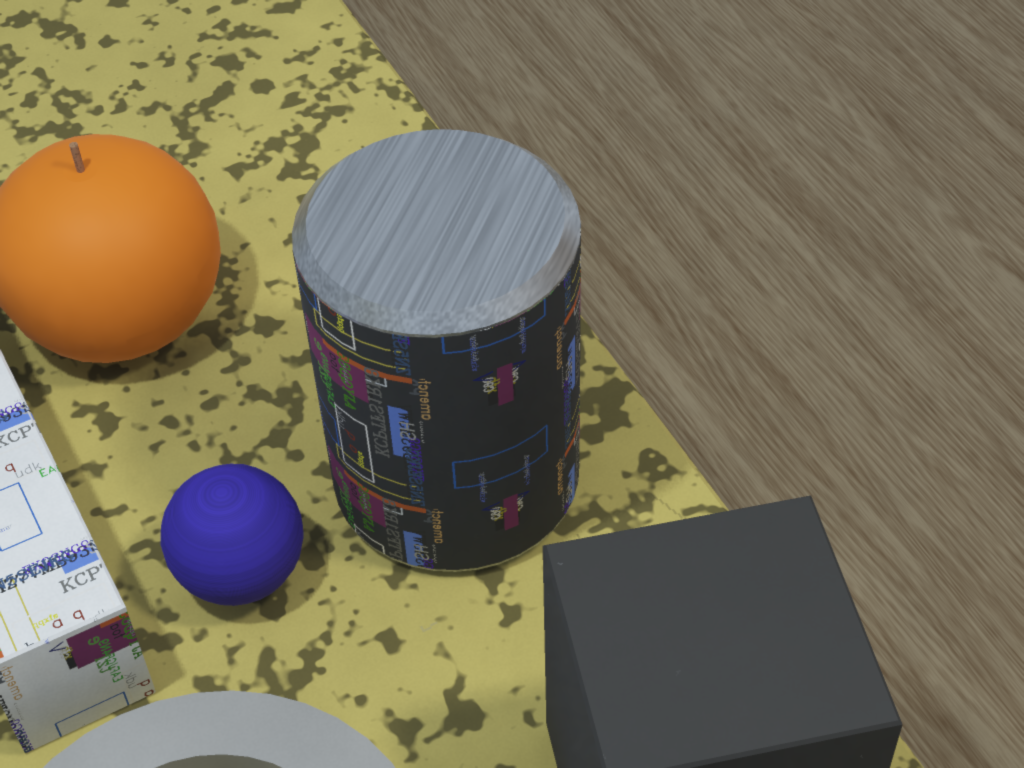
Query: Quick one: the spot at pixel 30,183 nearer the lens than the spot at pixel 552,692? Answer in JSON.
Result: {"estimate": false}
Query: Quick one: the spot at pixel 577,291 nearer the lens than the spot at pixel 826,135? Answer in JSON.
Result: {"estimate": true}
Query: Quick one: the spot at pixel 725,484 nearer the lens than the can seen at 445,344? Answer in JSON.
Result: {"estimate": false}
